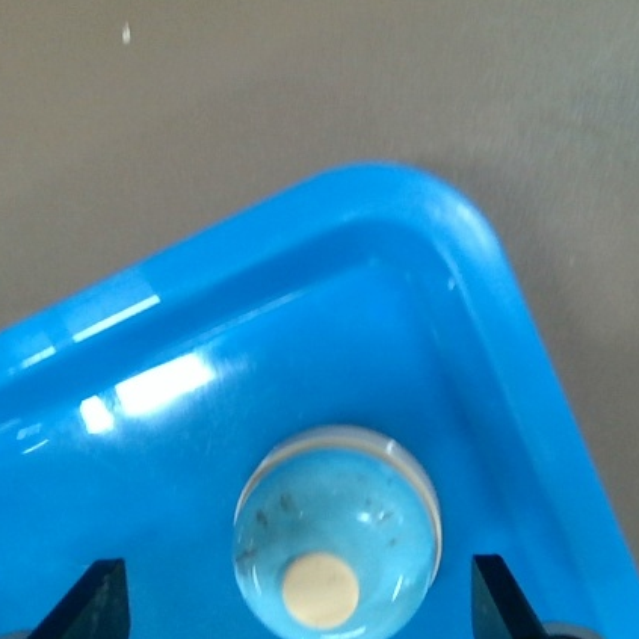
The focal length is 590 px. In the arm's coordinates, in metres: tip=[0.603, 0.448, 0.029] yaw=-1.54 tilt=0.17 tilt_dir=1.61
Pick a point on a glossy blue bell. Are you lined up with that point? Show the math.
Glossy blue bell: pixel (336, 540)
Where the gripper would land: (298, 567)
Offset right in the image ~ 0.011 m
Offset up in the image ~ 0.013 m
Image right, in the arm's axes = (cos(yaw), sin(yaw)) = (cos(-1.54), sin(-1.54)) = (0.031, -1.000)
Image up, in the arm's axes = (-sin(yaw), cos(yaw)) = (1.000, 0.031)
Move = offset right * image right + offset up * image up = 0.011 * (0.031, -1.000) + 0.013 * (1.000, 0.031) = (0.013, -0.011) m
New position = tip + move = (0.603, 0.448) + (0.013, -0.011) = (0.616, 0.437) m
Distance to move = sqrt(0.013**2 + (-0.011)**2) = 0.017 m
Lined up (within 0.02 m)? 0.017 < 0.02, so yes
